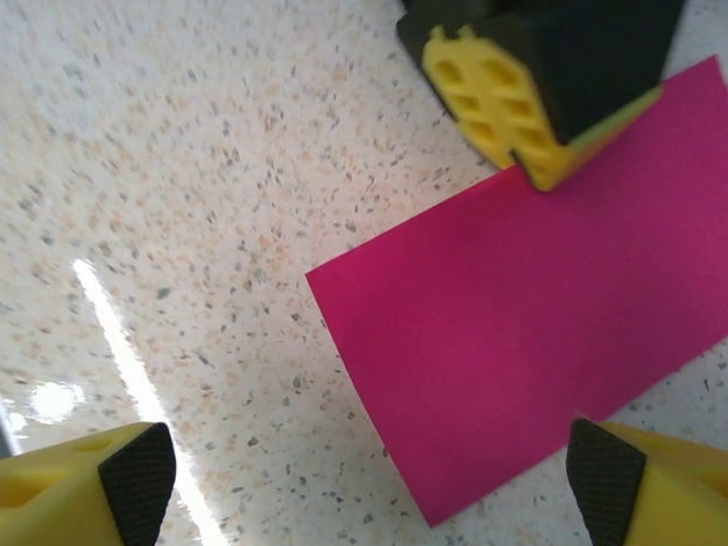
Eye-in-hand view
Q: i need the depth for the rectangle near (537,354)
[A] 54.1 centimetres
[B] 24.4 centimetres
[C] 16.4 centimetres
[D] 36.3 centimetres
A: [C]
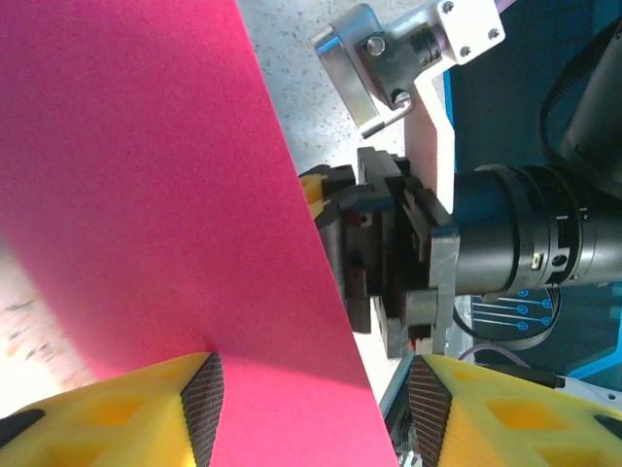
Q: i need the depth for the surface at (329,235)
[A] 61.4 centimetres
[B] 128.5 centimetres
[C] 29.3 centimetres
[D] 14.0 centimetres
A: [D]
